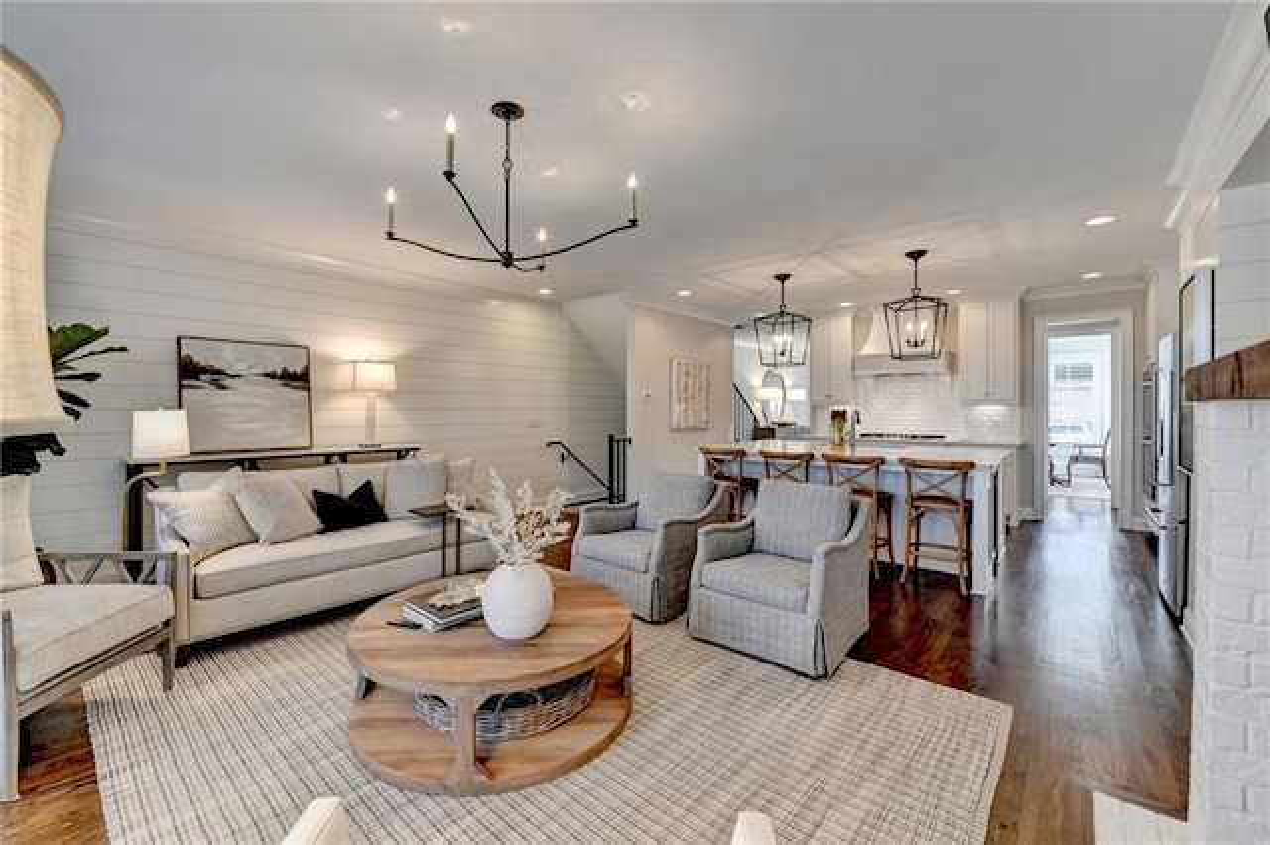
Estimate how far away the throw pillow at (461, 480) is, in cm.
454.3
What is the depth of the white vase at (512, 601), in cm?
221.9
